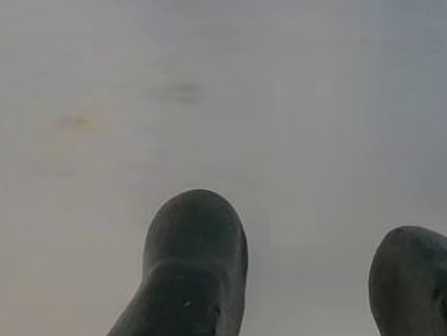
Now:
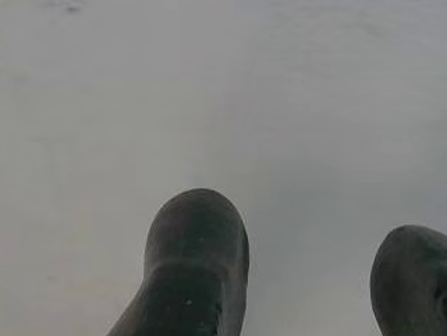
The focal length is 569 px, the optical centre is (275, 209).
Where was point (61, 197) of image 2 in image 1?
hidden
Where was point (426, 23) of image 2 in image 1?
out of view
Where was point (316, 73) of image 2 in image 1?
out of view
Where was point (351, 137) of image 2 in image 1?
out of view
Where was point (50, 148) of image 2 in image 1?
hidden
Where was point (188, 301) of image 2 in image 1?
on the gripper
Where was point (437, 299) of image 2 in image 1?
on the gripper
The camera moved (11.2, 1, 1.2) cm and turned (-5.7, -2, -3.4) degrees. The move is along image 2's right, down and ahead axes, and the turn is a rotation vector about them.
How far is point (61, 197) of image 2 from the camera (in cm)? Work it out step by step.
Match in image 1: hidden, so can't triangulate
Estimated depth ≈ 46.3 cm
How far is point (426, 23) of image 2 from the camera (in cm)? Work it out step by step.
Match in image 1: out of view, so can't triangulate
Estimated depth ≈ 35.0 cm
